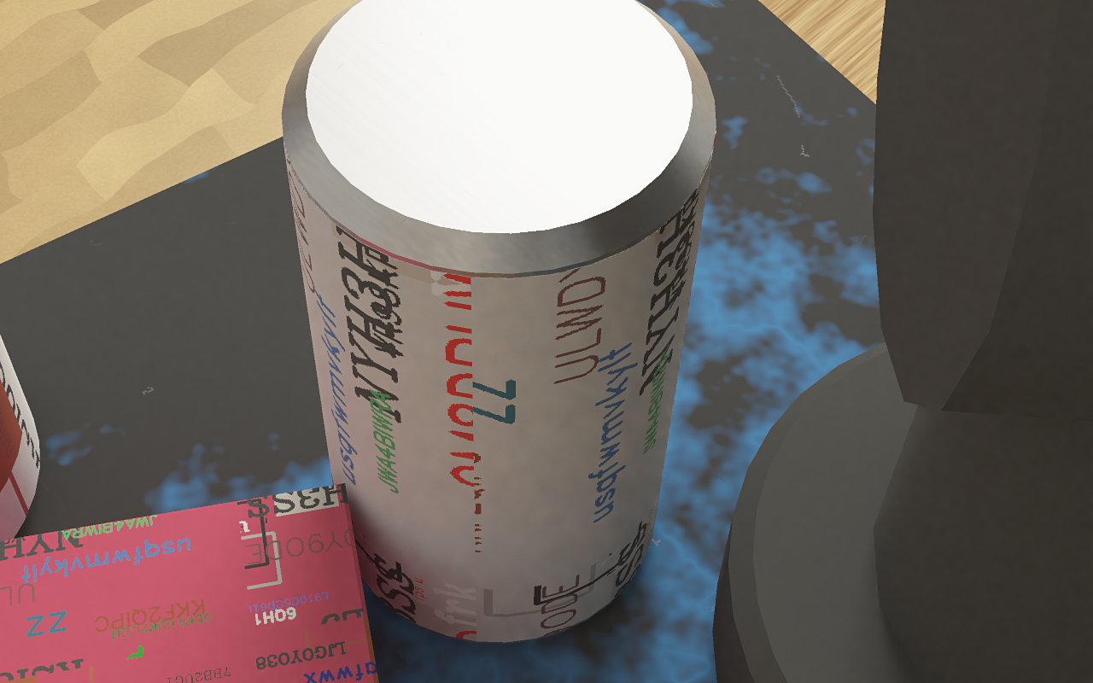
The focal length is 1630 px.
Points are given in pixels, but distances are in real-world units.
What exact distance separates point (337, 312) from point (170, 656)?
7.0 centimetres

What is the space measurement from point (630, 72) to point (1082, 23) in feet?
0.347

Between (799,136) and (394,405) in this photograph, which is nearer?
(394,405)

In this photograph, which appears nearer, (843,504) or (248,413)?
(843,504)

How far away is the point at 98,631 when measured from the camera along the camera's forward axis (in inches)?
10.95

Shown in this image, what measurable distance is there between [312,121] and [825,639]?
5.05 inches

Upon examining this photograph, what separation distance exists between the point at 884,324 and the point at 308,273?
0.091 meters

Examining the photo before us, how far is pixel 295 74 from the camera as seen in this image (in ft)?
0.816

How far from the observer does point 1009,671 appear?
0.858 ft

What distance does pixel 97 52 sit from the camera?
1.386ft

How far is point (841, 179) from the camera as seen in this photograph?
40.1cm

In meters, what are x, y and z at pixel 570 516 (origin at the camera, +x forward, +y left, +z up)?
(0.285, -0.004, -0.031)

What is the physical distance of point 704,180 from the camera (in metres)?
0.244

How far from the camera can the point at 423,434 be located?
263 millimetres

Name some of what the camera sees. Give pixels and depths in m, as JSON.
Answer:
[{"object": "can", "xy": [498, 293], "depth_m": 0.231}]

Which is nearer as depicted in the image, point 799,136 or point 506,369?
point 506,369

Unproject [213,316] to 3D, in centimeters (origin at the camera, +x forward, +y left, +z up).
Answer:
(37.0, 7.6, 0.6)

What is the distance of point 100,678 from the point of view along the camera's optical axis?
0.273 meters
